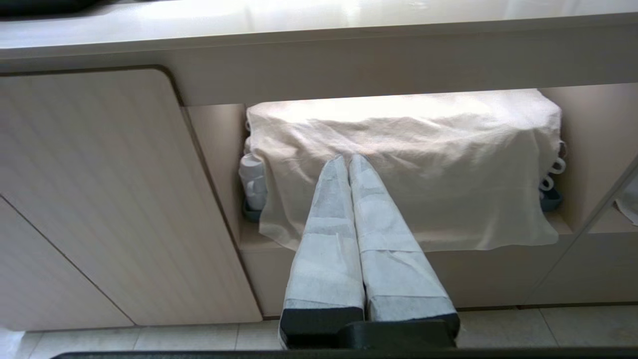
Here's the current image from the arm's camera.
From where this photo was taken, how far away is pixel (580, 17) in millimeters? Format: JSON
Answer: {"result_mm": 428}
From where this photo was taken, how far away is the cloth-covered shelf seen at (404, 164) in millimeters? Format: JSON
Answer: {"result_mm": 745}
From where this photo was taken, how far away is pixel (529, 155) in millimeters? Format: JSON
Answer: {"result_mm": 720}
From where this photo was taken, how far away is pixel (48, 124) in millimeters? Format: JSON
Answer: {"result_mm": 513}
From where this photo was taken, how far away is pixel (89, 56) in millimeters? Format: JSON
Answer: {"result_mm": 451}
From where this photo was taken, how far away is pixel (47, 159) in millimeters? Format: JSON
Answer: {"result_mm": 563}
